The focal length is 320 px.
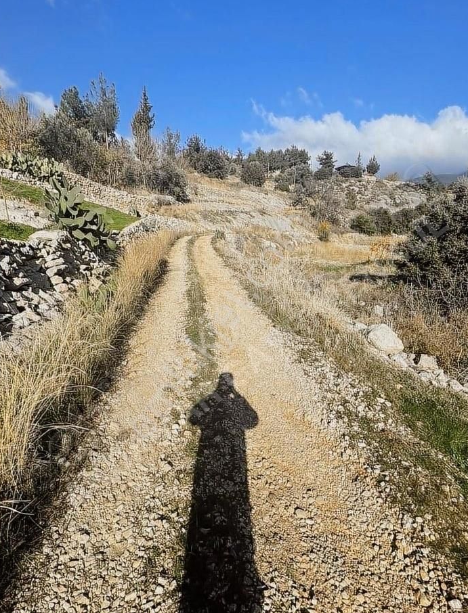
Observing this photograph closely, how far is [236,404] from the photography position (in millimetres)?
4050

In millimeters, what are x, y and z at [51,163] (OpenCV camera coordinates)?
(-12219, -9431, 21893)

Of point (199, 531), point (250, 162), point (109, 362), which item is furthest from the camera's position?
point (250, 162)

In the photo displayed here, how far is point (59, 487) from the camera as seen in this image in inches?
103

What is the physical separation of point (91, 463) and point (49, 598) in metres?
1.13

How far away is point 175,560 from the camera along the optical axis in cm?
218

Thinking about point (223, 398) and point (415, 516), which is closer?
point (415, 516)

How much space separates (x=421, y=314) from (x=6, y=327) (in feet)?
24.9

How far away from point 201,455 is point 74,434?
4.43 ft

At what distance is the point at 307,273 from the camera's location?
12934mm

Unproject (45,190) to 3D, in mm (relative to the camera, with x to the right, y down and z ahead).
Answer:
(-5341, -3239, 9225)

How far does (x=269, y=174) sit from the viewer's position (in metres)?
58.8

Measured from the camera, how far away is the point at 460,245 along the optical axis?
26.0 feet

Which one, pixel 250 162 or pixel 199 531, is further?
pixel 250 162

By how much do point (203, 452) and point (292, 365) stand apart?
91.1 inches

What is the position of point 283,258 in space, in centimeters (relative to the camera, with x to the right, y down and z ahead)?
(234, -218, 1528)

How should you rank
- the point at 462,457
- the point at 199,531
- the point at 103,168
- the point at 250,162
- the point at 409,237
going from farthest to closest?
the point at 250,162 → the point at 103,168 → the point at 409,237 → the point at 462,457 → the point at 199,531

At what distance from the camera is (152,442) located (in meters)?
3.32

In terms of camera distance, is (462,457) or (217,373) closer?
(462,457)

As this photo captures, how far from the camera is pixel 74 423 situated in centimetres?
335

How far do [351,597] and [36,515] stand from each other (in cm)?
243

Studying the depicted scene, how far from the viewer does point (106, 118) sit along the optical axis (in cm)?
3593

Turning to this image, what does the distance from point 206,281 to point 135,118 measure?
47120 millimetres
